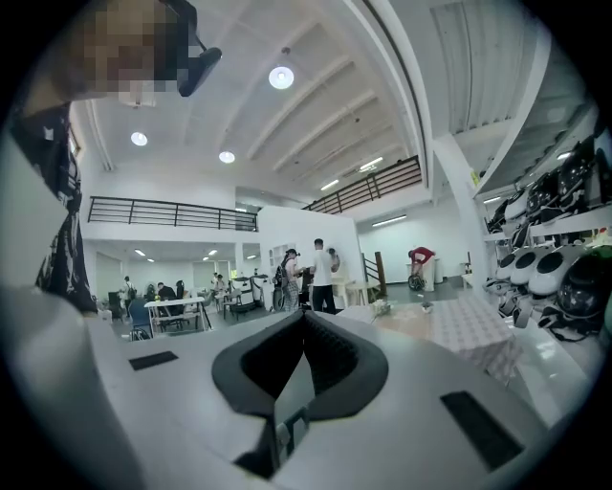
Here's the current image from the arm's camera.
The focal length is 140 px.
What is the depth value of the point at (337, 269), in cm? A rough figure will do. 317 cm
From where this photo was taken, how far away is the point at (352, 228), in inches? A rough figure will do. 118 in
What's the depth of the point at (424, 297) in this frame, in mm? 2749 mm
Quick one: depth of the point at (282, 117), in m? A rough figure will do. 4.22 m
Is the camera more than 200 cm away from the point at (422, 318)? no
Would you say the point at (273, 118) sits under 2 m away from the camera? no
